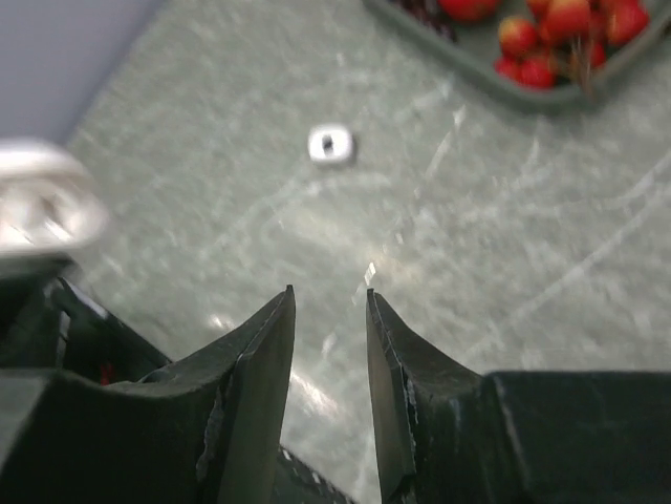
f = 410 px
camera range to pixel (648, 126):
43.1 cm
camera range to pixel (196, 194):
53.6 cm
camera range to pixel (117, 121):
60.0 cm
